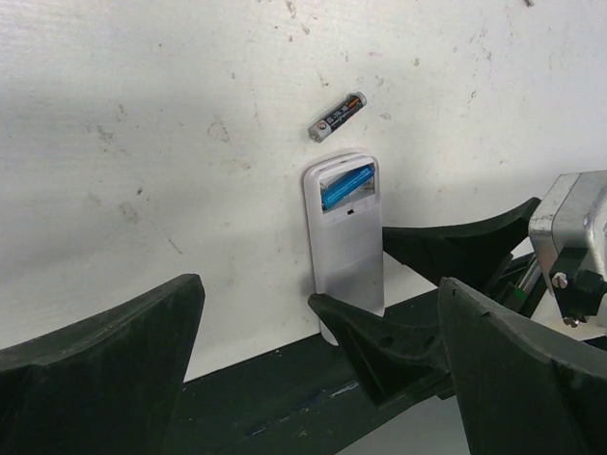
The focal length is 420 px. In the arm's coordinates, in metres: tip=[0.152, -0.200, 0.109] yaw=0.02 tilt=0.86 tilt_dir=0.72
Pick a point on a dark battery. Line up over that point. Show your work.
Dark battery: at (331, 121)
Where the gripper would land: (199, 215)
Offset right in the picture ≈ 0.082 m
Offset up in the picture ≈ 0.043 m
Picture right, in the arm's axes = (cos(yaw), sin(yaw)) = (cos(0.02), sin(0.02)) = (1.000, 0.020)
Picture up, in the arm's axes = (-sin(yaw), cos(yaw)) = (-0.020, 1.000)
Move = offset right × picture right + offset up × picture up = 0.082 × (1.000, 0.020) + 0.043 × (-0.020, 1.000) = (0.081, 0.045) m
New position = tip + move = (0.152, -0.200) + (0.081, 0.045) = (0.233, -0.155) m
Distance to move = √(0.081² + 0.045²) = 0.093 m
Lined up to begin with (within 0.02 m)? 0.093 ≥ 0.02, so no
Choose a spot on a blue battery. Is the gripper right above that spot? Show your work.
Blue battery: at (351, 181)
Where the gripper would land: (199, 215)
Offset right in the picture ≈ 0.095 m
Offset up in the picture ≈ 0.005 m
Picture right, in the arm's axes = (cos(yaw), sin(yaw)) = (cos(0.02), sin(0.02)) = (1.000, 0.020)
Picture up, in the arm's axes = (-sin(yaw), cos(yaw)) = (-0.020, 1.000)
Move = offset right × picture right + offset up × picture up = 0.095 × (1.000, 0.020) + 0.005 × (-0.020, 1.000) = (0.095, 0.007) m
New position = tip + move = (0.152, -0.200) + (0.095, 0.007) = (0.247, -0.193) m
Distance to move = √(0.095² + 0.007²) = 0.095 m
Lined up (within 0.02 m)? 0.095 ≥ 0.02, so no
